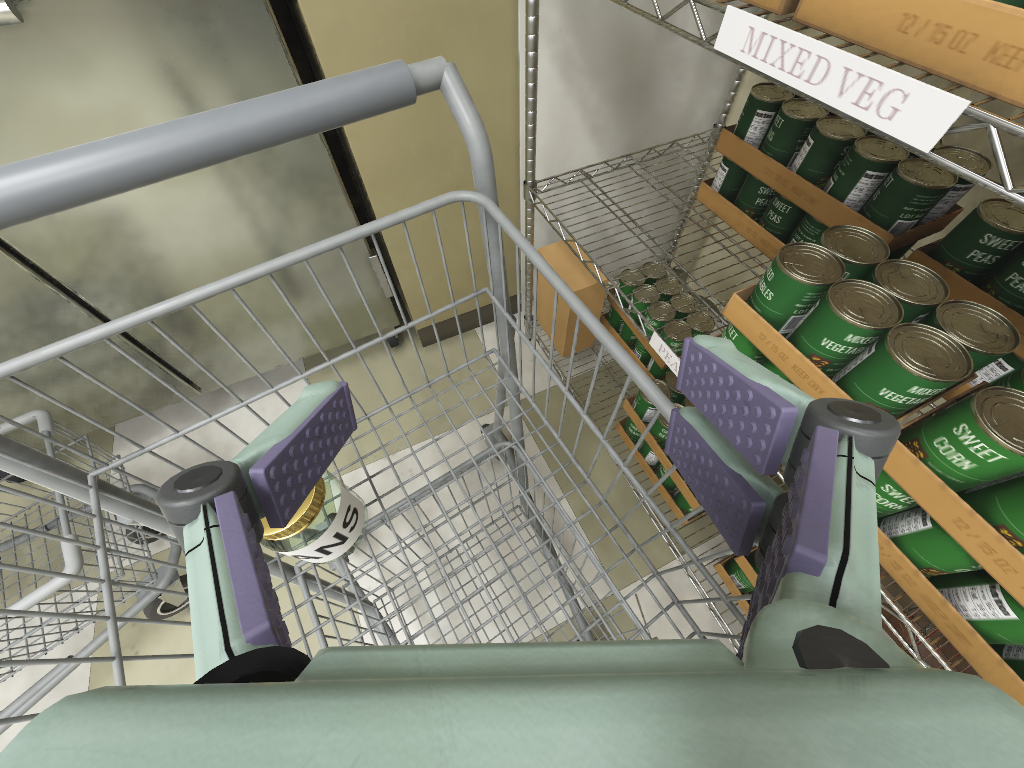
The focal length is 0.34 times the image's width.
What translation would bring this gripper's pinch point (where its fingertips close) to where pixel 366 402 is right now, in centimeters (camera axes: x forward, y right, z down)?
(124.0, -51.4, 5.7)

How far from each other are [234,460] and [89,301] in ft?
3.967

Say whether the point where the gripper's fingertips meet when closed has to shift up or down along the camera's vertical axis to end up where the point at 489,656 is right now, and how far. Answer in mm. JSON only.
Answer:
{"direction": "down", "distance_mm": 20}

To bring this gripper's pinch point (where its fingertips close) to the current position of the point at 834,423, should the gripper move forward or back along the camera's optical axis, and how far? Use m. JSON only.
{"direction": "back", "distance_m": 0.055}

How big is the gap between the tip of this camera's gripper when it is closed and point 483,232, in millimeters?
356

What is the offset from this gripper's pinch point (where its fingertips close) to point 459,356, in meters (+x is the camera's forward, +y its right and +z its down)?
(1.336, -0.199, -0.112)

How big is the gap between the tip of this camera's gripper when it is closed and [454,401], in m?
1.250

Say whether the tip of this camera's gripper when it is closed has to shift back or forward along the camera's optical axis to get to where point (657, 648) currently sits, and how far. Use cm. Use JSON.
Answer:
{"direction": "back", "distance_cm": 9.0}

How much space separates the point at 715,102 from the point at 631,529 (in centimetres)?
132.6

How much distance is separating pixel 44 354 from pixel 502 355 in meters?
0.450

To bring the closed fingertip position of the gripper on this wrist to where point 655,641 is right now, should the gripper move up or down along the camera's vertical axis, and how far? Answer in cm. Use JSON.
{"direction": "down", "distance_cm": 2.0}

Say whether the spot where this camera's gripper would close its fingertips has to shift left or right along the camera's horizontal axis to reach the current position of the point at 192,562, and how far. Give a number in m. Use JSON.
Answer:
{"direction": "left", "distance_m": 0.058}

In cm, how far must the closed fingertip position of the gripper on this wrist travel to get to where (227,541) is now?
8.2

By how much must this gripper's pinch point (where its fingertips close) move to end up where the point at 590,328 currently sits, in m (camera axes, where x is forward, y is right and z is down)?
(0.169, 0.060, -0.051)

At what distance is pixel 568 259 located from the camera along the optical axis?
110.7 cm

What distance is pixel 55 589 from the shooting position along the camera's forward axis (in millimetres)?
652

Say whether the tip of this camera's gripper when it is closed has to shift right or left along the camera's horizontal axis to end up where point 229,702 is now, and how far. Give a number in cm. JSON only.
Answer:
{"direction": "left", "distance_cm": 2.4}

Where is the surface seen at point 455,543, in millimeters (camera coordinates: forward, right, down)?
(1112, -162, 456)

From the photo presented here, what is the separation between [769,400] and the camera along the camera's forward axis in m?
0.086

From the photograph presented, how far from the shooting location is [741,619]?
0.294 m
